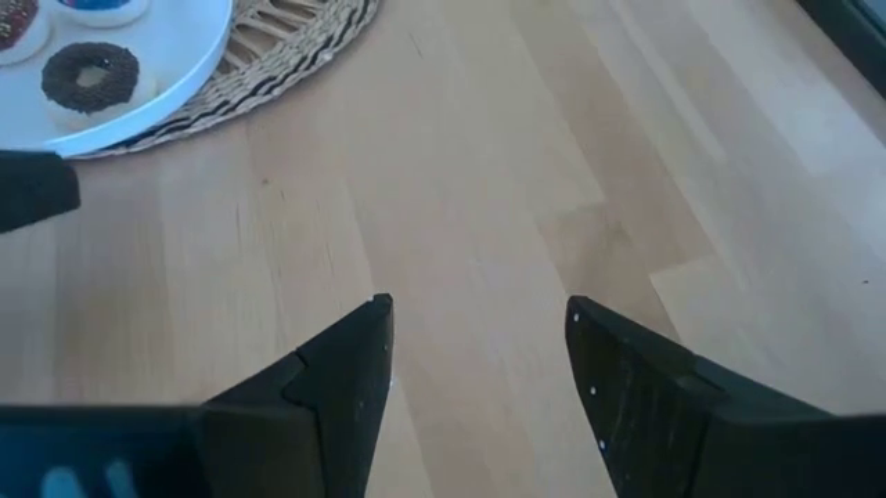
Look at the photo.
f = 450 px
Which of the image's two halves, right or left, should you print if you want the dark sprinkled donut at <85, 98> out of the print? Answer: right
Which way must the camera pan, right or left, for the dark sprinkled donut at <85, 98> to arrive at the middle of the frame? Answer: left
